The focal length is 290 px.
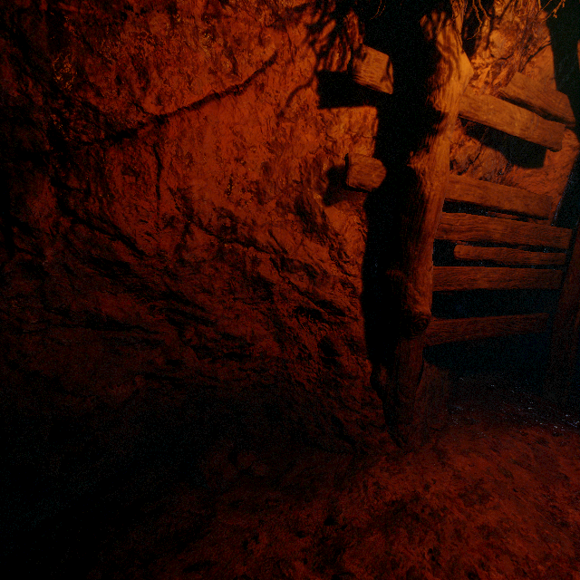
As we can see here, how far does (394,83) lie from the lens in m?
2.14

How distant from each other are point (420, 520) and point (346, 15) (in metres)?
3.54

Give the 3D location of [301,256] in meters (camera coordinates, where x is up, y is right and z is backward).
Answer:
(0.28, 0.09, -2.37)

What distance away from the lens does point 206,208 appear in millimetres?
2029

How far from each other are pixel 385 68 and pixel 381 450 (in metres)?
2.89

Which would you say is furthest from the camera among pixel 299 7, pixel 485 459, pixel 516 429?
pixel 516 429

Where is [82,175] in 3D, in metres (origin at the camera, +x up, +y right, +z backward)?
(0.66, -1.21, -1.68)

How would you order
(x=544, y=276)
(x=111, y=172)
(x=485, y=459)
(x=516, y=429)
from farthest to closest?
(x=544, y=276) > (x=516, y=429) > (x=485, y=459) > (x=111, y=172)

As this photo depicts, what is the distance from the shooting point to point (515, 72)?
2.61 m

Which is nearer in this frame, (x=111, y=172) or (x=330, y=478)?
(x=111, y=172)

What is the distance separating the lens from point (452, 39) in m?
1.90

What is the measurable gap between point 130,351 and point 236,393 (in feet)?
3.00

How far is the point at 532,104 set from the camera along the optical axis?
9.13 ft

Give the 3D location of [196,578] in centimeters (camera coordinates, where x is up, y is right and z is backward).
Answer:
(-140, -46, -141)

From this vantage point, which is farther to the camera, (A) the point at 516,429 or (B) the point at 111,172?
(A) the point at 516,429

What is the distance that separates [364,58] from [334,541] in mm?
3119

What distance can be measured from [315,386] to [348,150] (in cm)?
194

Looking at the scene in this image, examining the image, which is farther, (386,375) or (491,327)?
(491,327)

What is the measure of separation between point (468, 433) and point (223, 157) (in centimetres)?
323

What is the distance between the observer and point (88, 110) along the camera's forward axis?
165 cm

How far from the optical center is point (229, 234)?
2207mm

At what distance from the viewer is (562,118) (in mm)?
3004

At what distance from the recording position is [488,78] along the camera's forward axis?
2.45 metres
